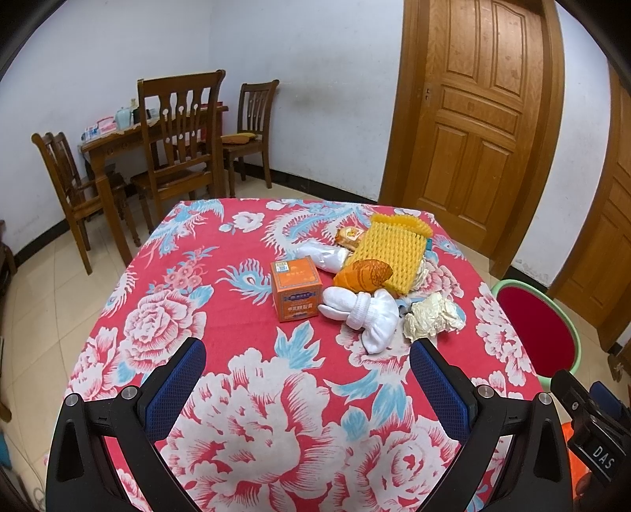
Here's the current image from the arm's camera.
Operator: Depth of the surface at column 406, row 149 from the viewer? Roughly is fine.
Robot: Estimated at 1338 millimetres.
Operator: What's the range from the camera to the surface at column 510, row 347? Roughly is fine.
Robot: Around 232 millimetres.
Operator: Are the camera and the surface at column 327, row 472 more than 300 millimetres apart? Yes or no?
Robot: No.
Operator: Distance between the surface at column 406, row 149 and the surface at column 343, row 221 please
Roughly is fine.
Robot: It's about 1255 millimetres.
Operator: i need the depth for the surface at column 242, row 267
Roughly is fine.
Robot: The camera is 323 millimetres from the surface at column 242, row 267.
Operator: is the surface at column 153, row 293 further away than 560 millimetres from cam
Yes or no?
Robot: No.
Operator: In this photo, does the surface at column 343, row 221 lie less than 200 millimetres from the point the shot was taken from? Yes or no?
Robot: No.
